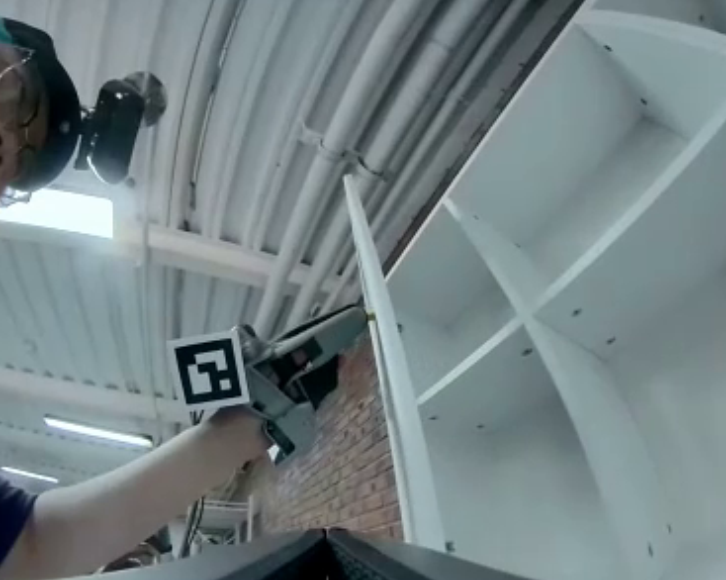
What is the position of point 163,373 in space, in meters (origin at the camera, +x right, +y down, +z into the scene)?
(-1.804, 0.666, 2.276)

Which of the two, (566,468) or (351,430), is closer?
(566,468)

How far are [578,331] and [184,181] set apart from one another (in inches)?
65.80

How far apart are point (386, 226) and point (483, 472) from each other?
1.059 m

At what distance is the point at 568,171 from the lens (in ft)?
1.796

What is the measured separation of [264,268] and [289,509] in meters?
1.553

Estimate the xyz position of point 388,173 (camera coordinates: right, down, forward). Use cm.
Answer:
(10.0, -44.6, 116.4)

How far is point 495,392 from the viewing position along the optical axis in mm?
449

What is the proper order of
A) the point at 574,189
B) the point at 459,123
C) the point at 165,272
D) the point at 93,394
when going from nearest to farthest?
the point at 574,189
the point at 459,123
the point at 165,272
the point at 93,394

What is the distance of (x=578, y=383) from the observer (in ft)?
0.952

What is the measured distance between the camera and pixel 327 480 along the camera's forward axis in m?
1.246

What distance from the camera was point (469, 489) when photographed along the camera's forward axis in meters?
0.464

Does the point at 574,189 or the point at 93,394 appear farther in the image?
the point at 93,394

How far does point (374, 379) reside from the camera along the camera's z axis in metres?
1.186

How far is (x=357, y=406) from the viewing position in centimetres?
123.9

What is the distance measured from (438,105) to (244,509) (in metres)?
3.322

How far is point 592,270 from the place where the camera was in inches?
11.51

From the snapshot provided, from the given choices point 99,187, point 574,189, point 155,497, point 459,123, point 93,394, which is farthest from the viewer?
point 93,394

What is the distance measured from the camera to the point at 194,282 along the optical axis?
5.882 ft

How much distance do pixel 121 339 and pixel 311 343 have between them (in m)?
2.528

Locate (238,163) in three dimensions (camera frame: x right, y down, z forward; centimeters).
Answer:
(-58.7, -64.4, 141.1)

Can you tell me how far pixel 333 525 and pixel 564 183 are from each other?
146.4 centimetres

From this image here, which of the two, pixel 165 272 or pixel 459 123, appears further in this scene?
pixel 165 272
